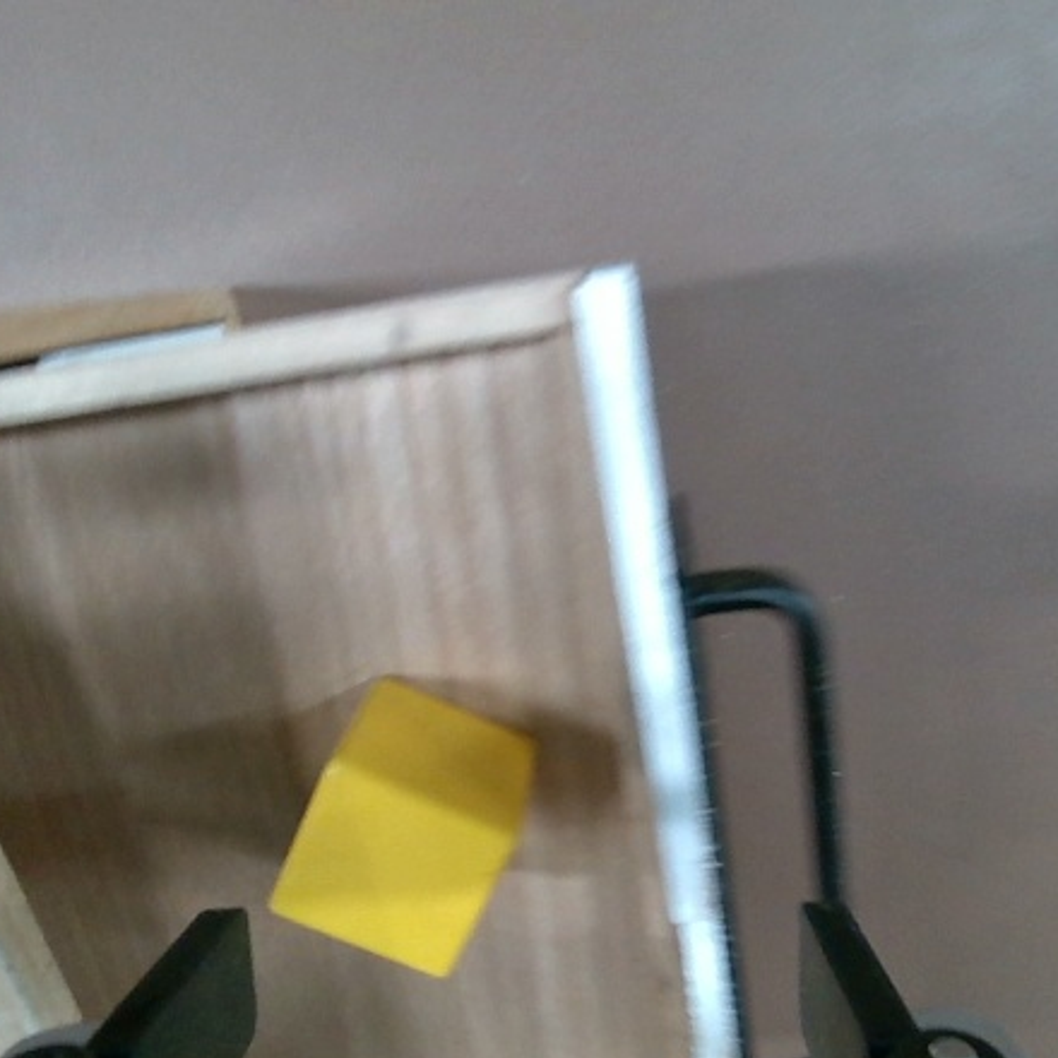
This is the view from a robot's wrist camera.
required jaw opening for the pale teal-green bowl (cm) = can't see any pale teal-green bowl
